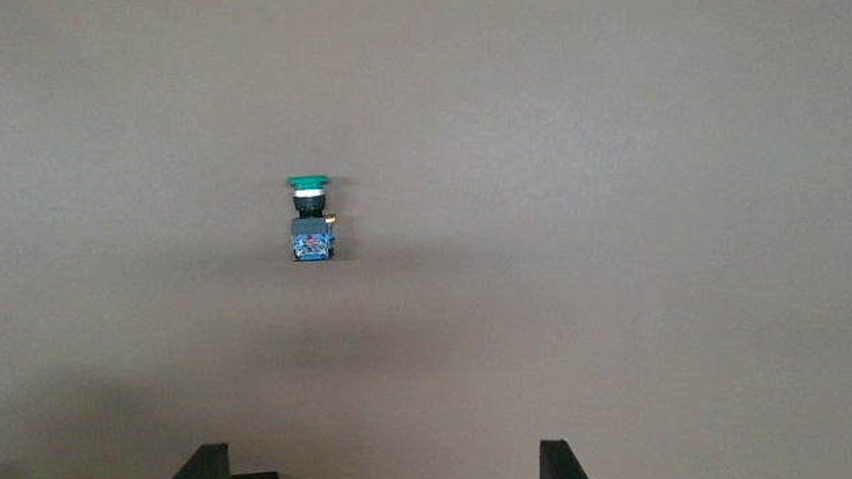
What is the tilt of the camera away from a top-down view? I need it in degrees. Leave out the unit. 6
